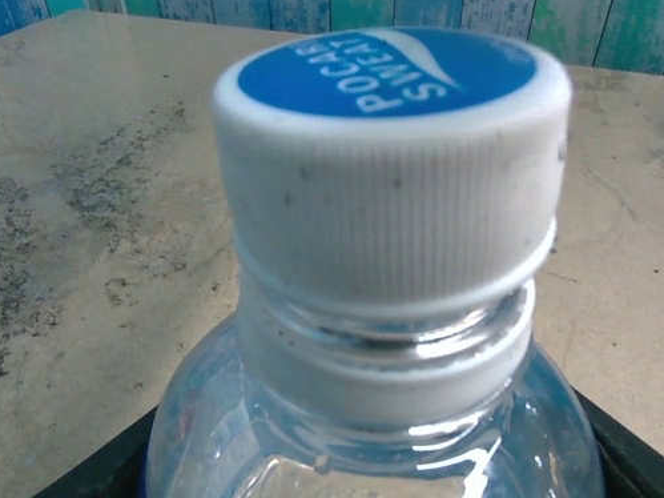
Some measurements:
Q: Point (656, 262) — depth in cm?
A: 27.8 cm
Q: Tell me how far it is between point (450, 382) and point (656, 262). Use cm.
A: 26.7 cm
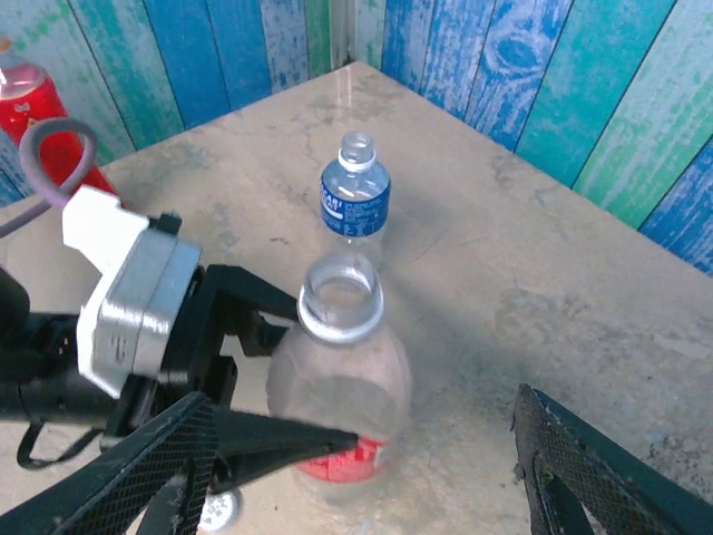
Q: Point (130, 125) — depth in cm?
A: 63.1 cm
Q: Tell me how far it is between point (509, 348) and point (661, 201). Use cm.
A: 26.3 cm
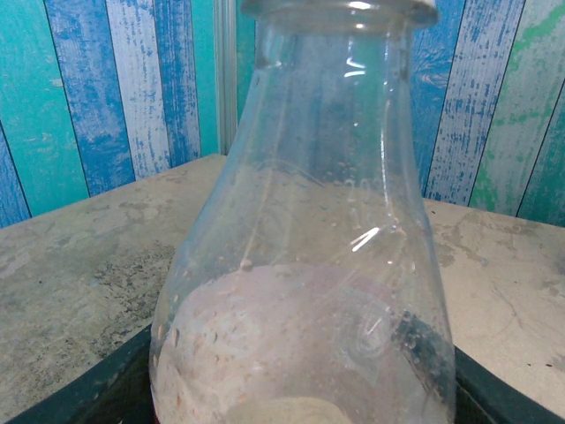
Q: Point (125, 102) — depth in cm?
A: 61.1 cm
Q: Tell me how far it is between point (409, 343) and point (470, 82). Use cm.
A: 63.6 cm
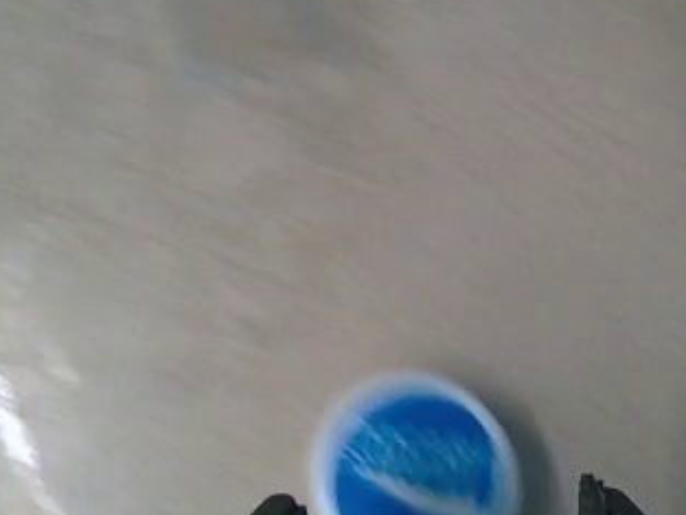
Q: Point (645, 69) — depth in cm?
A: 15.4 cm
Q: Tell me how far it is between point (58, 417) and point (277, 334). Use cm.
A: 3.8 cm
